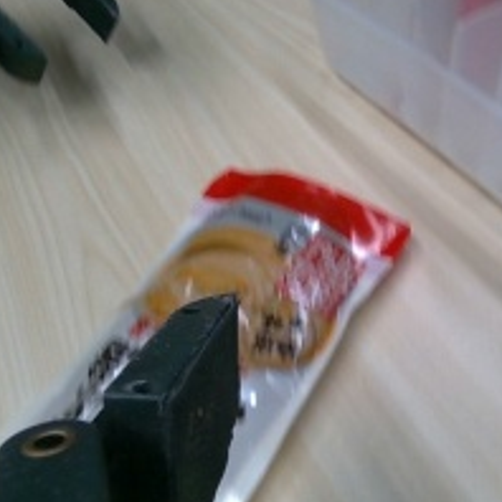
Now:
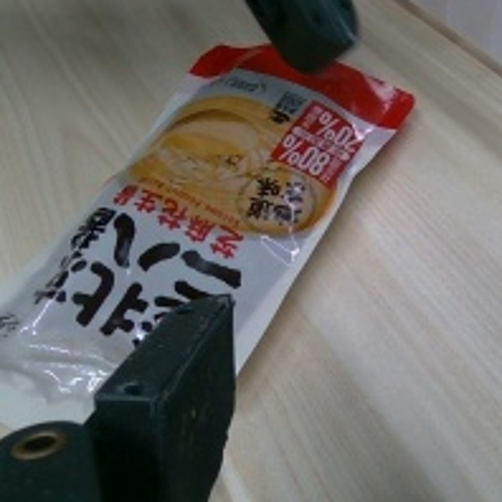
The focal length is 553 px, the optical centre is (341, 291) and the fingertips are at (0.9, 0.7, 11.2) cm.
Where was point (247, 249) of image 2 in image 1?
[252, 383]
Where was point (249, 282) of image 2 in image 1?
[254, 416]
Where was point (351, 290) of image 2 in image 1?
[349, 422]
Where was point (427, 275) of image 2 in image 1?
[420, 404]
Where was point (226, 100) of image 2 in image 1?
[235, 231]
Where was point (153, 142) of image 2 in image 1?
[166, 270]
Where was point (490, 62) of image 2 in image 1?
[484, 188]
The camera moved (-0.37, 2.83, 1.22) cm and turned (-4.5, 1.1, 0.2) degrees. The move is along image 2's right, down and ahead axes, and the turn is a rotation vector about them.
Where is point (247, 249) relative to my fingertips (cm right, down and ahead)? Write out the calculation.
Same point in image 1: (252, 383)
Lens distortion: small
With the camera's turn undone = (252, 383) rotated by (4.5, -1.1, -0.2) degrees = (242, 339)
Shift in y = 339 - 249 = 90 px
Pixels from centre = 339 - 291 = 48 px
Depth = (focal length * move down - pixels from centre * move ahead) / shift = (553 * 2.83 - 48 * 1.22) / 90 = (1564.99 - 58.56) / 90 = 1506.43 / 90 = 16.7 cm
Right of the camera = (x - centre x) * depth / focal length = (247 - 341) * 16.7 / 553 = -2.8 cm
Down from the camera = (y - centre y) * depth / focal length = (249 - 291) * 16.7 / 553 = -1.3 cm
Offset = (right, down, depth) - fingertips = (-2.8, -1.3, 16.7) - (0.9, 0.7, 11.2) = (-3.7, -2.0, 5.5) cm
Between the fingers? no
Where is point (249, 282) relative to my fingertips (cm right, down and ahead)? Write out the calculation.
Same point in image 1: (254, 416)
Lens distortion: small
With the camera's turn undone = (254, 416) rotated by (4.5, -1.1, -0.2) degrees = (245, 372)
Shift in y = 372 - 282 = 90 px
Pixels from centre = 372 - 291 = 81 px
Depth = (focal length * move down - pixels from centre * move ahead) / shift = (553 * 2.83 - 81 * 1.22) / 90 = (1564.99 - 98.82) / 90 = 1466.17 / 90 = 16.3 cm
Right of the camera = (x - centre x) * depth / focal length = (249 - 341) * 16.3 / 553 = -2.7 cm
Down from the camera = (y - centre y) * depth / focal length = (282 - 291) * 16.3 / 553 = -0.3 cm
Offset = (right, down, depth) - fingertips = (-2.7, -0.3, 16.3) - (0.9, 0.7, 11.2) = (-3.6, -1.0, 5.1) cm
Between the fingers? no
